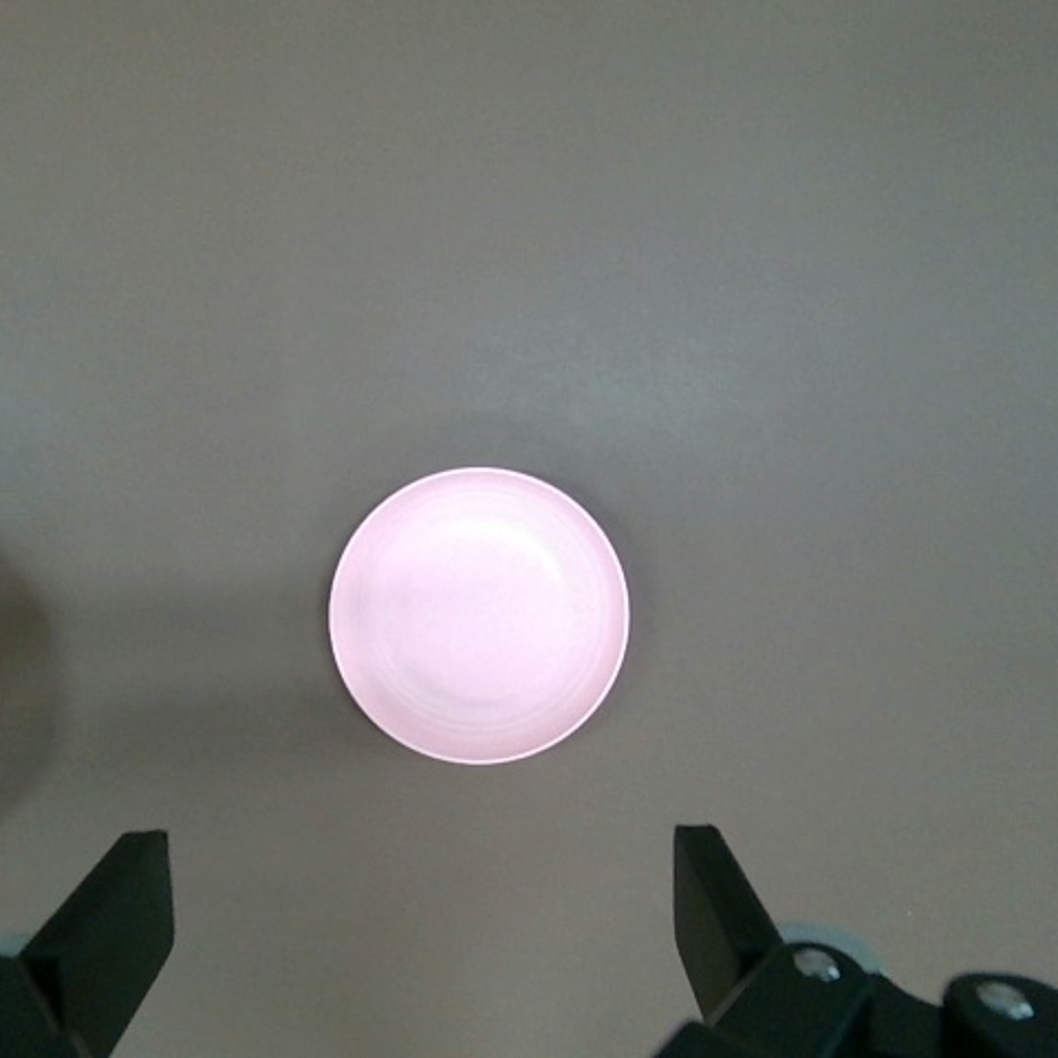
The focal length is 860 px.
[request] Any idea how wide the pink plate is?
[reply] 0.196 m
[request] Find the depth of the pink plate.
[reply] 0.579 m
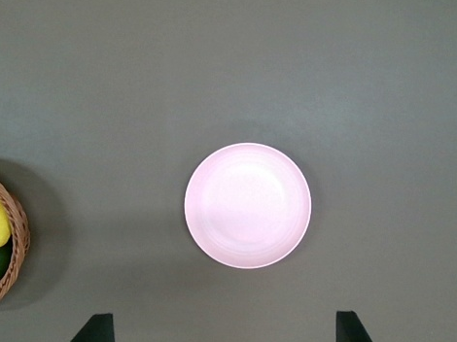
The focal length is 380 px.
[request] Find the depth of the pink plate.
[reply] 0.603 m
